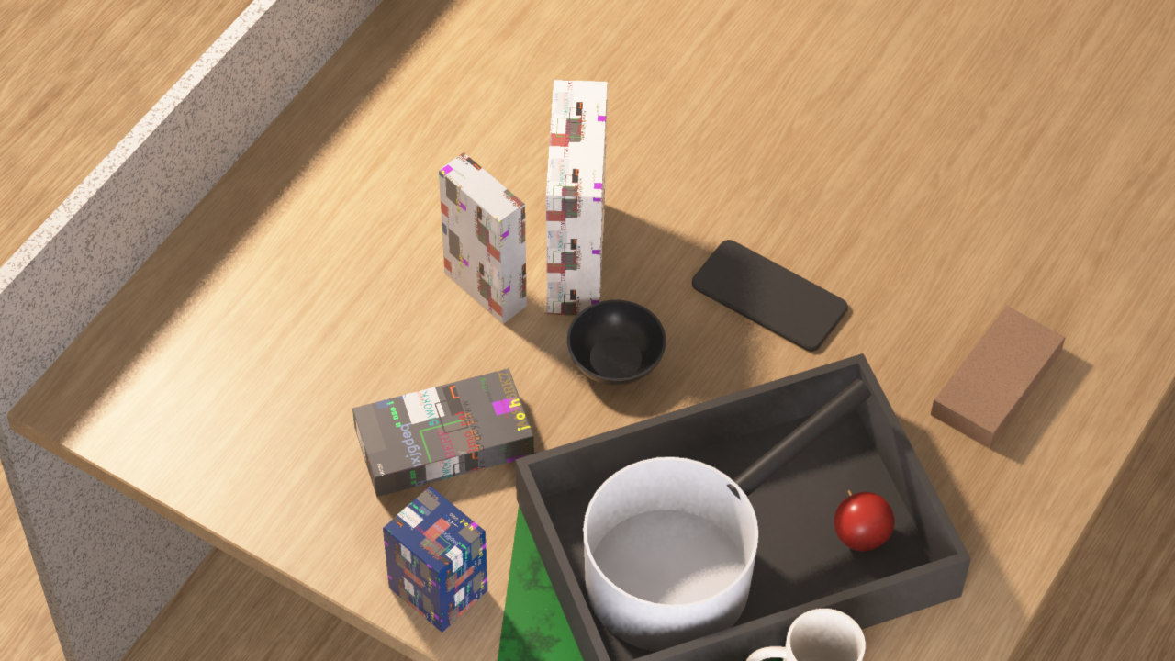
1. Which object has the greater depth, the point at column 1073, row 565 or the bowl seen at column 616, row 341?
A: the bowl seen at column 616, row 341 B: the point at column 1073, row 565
B
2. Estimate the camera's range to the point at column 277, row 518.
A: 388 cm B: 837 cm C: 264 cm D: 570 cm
C
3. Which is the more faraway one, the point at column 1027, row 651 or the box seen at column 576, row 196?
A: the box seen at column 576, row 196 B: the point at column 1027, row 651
B
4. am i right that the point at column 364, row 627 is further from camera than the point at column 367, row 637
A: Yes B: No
B
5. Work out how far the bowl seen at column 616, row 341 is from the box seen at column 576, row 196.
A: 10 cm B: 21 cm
B
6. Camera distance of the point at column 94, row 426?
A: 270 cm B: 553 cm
A
